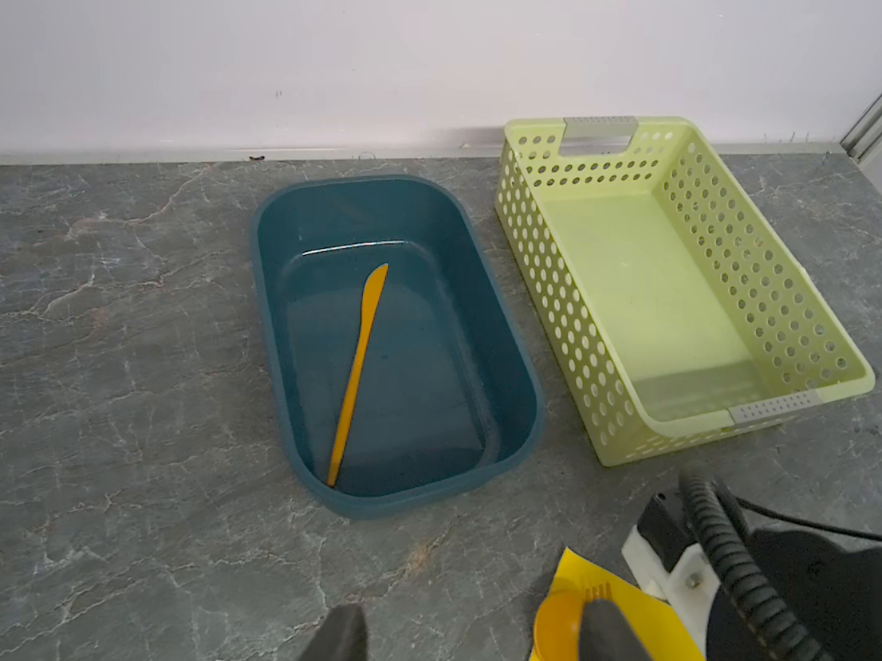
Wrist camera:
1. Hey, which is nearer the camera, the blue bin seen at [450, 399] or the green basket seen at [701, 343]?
The blue bin, by the look of it.
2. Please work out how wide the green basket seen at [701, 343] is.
It measures about 0.224m.
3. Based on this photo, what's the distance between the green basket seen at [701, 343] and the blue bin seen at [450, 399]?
Straight line: 0.245m.
